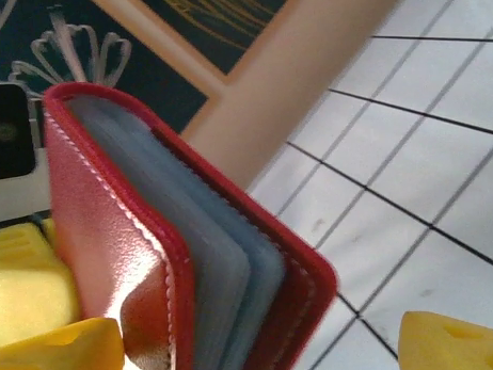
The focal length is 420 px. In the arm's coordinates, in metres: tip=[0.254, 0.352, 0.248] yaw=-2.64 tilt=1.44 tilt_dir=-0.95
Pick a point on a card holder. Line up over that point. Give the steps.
Card holder: pixel (142, 241)
Spot straight below the gripper: (257, 336)
Offset right in the image ≈ 0.011 m (measured parallel to the ground, though from here the point appears left of the landing spot)
Offset up in the image ≈ -0.006 m (measured parallel to the ground, though from here the point appears above the landing spot)
Image right, in the arm's axes = (cos(yaw), sin(yaw)) = (cos(-2.64), sin(-2.64)) = (-0.877, -0.481)
Image up, in the arm's axes = (-sin(yaw), cos(yaw)) = (0.481, -0.877)
Move = offset right · image right + offset up · image up = 0.011 · (-0.877, -0.481) + (-0.006) · (0.481, -0.877) = (-0.013, 0.000) m
Target = tip + move = (0.254, 0.352) + (-0.013, 0.000) = (0.241, 0.352) m
Length of the move = √((-0.013)² + 0.000²) = 0.013 m
Already lined up (within 0.02 m)? 0.013 < 0.02, so yes
